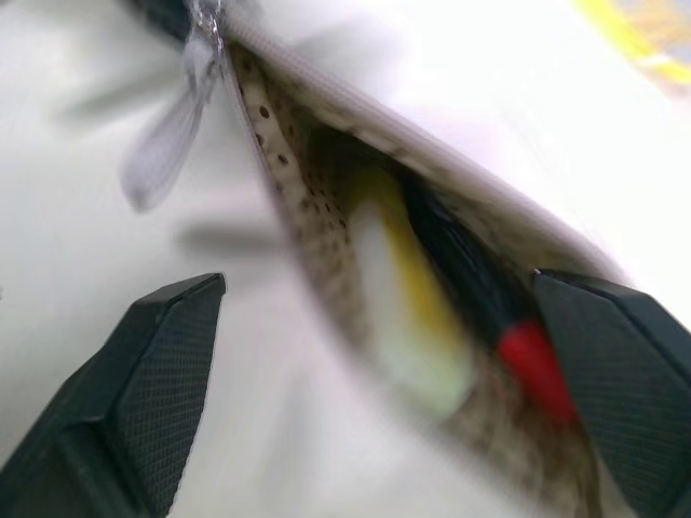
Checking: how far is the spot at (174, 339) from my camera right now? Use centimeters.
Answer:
7.3 cm
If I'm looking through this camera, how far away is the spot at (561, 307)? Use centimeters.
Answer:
8.9 cm
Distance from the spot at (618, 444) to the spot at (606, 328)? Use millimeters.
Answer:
20 mm
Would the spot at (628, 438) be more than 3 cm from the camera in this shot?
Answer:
yes
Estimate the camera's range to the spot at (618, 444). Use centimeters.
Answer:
7.2 cm
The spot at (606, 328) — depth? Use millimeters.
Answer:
74 mm
